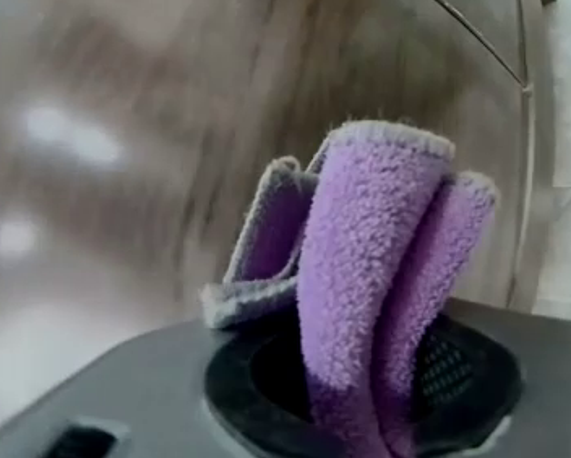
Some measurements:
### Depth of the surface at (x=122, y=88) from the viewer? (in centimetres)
8.2

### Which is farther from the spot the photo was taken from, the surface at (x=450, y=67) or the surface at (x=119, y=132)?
surface at (x=450, y=67)

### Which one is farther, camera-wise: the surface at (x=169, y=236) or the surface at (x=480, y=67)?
surface at (x=480, y=67)

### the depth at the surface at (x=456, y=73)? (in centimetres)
12.4

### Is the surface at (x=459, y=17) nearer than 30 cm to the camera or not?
yes

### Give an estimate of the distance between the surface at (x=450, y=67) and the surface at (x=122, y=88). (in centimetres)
19.5

